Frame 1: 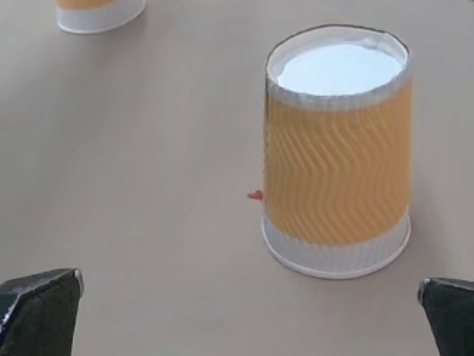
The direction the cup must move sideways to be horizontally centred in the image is left.
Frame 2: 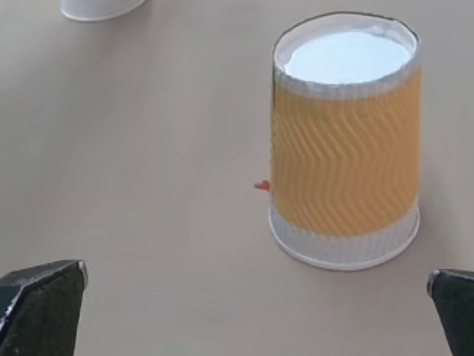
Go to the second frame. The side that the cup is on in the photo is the right.
